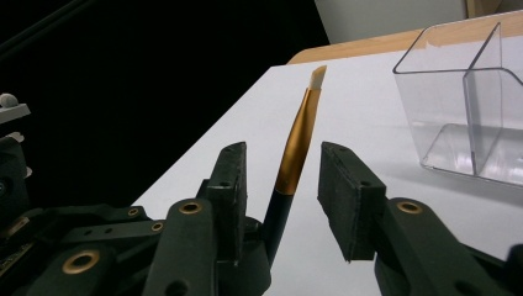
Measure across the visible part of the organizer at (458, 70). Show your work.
Real size ≈ 11.4 cm
Opposite edges: (458, 21), (458, 173)
Apparent size = 173 - 21 = 152 px
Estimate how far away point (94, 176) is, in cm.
109.6
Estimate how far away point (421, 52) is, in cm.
20.0
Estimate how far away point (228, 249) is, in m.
0.071
